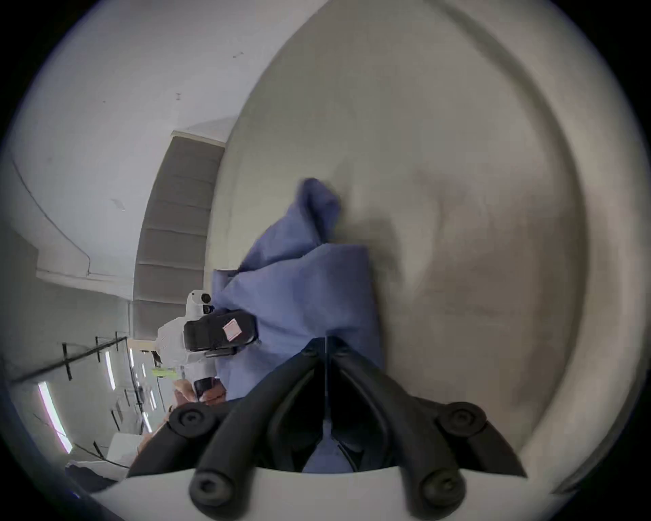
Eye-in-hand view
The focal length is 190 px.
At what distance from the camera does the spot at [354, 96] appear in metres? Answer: 0.132
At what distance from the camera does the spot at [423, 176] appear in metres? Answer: 0.090
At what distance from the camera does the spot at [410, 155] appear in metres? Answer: 0.096
